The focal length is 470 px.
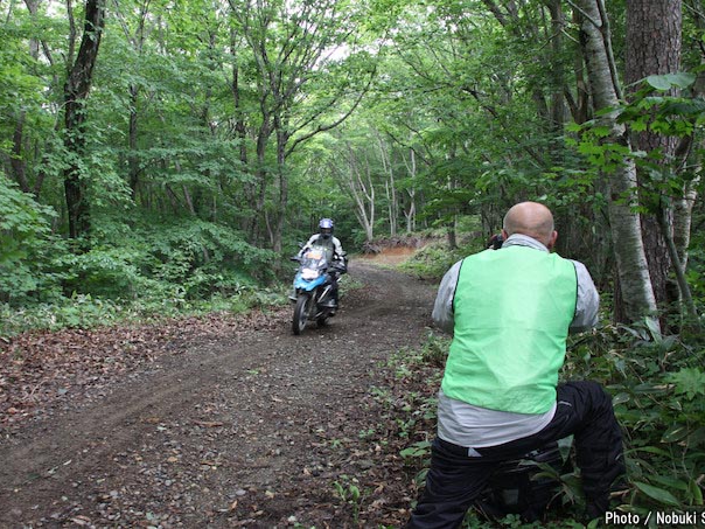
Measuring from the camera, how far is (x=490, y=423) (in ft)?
7.17

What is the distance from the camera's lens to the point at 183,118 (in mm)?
14174

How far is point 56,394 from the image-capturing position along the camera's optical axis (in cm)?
513

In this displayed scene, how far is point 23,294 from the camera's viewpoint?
871cm

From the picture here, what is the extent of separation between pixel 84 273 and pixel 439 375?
882cm

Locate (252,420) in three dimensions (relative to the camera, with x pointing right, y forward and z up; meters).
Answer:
(-0.98, 4.62, -1.54)

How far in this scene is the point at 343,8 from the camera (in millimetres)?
13775

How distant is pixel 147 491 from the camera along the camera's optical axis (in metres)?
3.42

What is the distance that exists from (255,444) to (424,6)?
37.5ft

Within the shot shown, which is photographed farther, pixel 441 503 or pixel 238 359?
pixel 238 359

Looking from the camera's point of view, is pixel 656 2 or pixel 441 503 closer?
pixel 441 503

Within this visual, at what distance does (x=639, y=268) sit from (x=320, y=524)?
309 centimetres

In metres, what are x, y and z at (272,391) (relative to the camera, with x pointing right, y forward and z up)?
(-0.92, 5.40, -1.46)

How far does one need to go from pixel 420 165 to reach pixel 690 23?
90.9 feet

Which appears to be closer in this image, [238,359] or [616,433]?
[616,433]

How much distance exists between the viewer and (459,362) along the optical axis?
2312mm

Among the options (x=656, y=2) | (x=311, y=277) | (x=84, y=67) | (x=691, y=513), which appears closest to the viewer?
(x=691, y=513)

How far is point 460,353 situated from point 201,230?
11.7 metres

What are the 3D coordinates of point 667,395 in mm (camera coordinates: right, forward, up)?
(1857, 2762, -772)

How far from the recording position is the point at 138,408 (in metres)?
4.79

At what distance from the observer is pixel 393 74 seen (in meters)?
14.8

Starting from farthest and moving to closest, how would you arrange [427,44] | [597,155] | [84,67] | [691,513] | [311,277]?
[427,44], [84,67], [311,277], [597,155], [691,513]

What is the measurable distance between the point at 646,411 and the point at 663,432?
0.73ft
